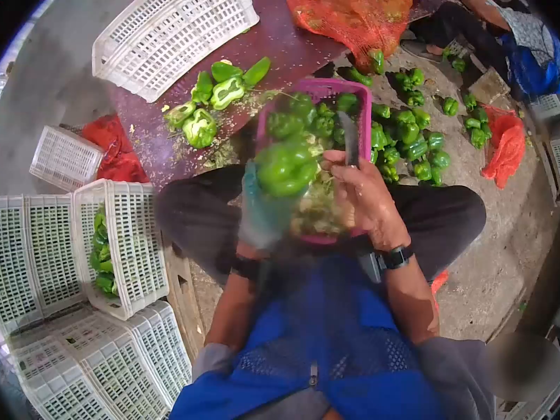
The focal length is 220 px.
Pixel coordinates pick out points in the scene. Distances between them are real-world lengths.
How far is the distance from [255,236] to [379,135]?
616 mm

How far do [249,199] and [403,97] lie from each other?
926 mm

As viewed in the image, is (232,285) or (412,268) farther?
(232,285)

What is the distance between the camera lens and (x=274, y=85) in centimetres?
54.5

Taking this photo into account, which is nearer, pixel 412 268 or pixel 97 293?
pixel 412 268

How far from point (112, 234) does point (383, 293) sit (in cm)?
78.8

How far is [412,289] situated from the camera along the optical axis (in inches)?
12.06

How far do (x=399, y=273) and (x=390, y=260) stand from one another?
0.108ft

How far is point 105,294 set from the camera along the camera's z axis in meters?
0.668

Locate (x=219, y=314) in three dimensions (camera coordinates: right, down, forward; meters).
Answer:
(-0.115, 0.194, 0.360)

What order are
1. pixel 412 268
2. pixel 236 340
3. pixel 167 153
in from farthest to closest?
pixel 167 153, pixel 236 340, pixel 412 268

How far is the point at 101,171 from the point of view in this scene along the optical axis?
0.886 meters

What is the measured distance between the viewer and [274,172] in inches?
13.06

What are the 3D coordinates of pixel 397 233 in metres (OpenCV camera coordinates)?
(0.189, 0.036, 0.312)

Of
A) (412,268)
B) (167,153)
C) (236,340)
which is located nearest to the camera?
(412,268)

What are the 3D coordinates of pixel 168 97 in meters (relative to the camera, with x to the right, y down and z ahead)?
(-0.386, -0.399, 0.604)

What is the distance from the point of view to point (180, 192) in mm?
465

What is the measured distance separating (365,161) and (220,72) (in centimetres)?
47.9

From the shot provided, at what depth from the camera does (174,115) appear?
0.532 m

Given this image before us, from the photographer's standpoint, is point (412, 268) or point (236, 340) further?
point (236, 340)

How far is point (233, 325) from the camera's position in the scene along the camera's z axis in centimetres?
35.0

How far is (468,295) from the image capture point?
0.757 metres

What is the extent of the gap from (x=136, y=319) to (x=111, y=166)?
2.723 feet
